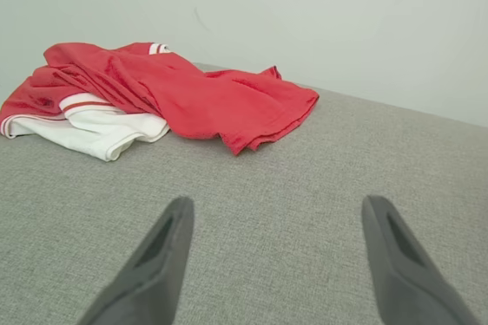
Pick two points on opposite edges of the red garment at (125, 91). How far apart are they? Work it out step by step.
Physical size ≈ 27.9 cm
Edges: (24, 81), (311, 110)
Apparent size = sqrt((311 - 24)^2 + (110 - 81)^2) = 288 px
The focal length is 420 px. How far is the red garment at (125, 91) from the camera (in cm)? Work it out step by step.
Distance = focal length * physical size / apparent size = 420 * 27.9 / 288 = 40.7 cm
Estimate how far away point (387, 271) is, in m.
0.086
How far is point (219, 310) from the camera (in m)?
0.240
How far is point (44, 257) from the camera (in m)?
0.257
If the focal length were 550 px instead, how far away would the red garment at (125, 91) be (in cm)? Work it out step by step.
Distance = focal length * physical size / apparent size = 550 * 27.9 / 288 = 53.3 cm
